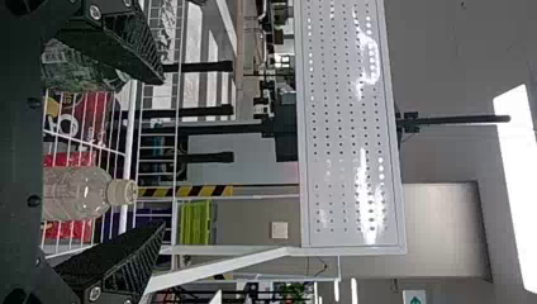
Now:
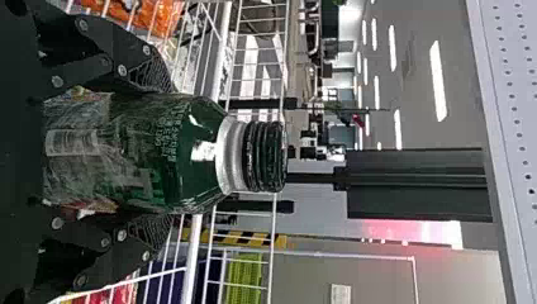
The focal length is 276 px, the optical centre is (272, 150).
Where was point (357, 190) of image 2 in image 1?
[284, 136]
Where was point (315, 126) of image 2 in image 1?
[268, 93]
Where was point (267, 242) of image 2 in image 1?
[216, 193]
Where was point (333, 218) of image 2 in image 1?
[273, 168]
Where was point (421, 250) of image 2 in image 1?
hidden
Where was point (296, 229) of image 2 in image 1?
[239, 179]
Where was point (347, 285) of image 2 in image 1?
[285, 221]
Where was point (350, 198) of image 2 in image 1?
[278, 143]
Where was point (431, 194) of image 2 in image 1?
hidden
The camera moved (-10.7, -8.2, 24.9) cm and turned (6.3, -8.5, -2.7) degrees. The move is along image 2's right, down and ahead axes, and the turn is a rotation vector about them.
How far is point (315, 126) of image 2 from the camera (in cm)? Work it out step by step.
Same point in image 1: (268, 93)
Lens distortion: small
Without the rotation = (268, 93) rotated by (-6.3, 8.5, 2.7) degrees = (311, 125)
Shift in x = 311 - 315 = -4 px, too small to triangulate
Estimated depth ≈ 861.9 cm
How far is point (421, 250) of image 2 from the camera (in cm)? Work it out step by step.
Same point in image 1: hidden, so can't triangulate
Estimated depth ≈ 174.7 cm
